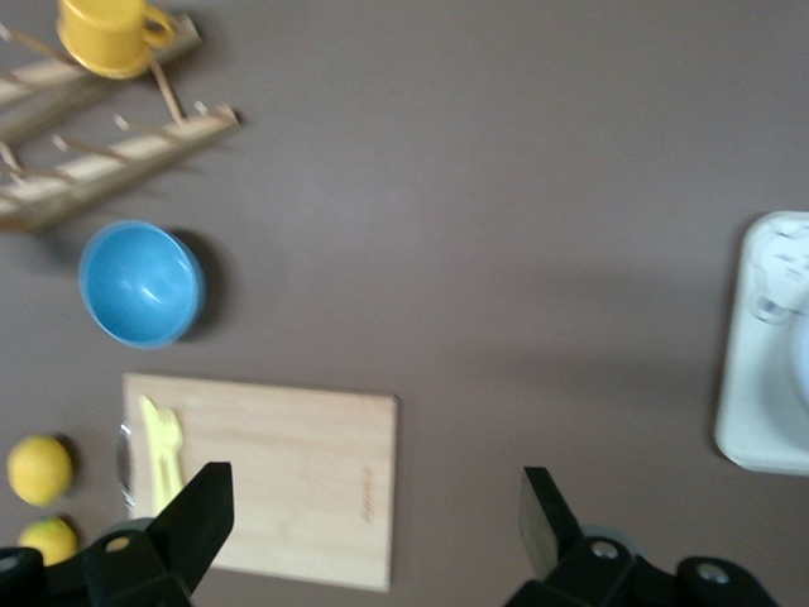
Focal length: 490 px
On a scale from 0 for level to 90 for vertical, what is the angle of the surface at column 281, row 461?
around 1 degree
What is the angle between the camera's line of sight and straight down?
around 10 degrees
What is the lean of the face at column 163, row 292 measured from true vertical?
around 87 degrees
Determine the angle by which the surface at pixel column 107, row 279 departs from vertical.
around 41 degrees
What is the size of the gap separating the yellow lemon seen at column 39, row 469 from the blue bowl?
around 176 mm
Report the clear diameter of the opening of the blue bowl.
around 122 mm
